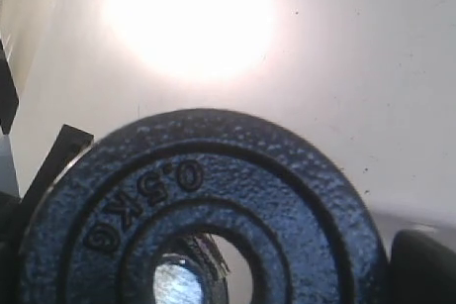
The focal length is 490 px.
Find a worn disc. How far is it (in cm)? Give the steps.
Position in the image: (228, 174)
Edges: (24, 260), (386, 260)
Size in the image = 386 - 24 = 362 px
True size ≈ 7.5 cm
Distance = focal length × true size / size in the image = 490 × 7.5 / 362 = 10.2 cm
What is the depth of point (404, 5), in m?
0.240
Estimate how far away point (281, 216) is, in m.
0.102
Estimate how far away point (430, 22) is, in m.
0.226
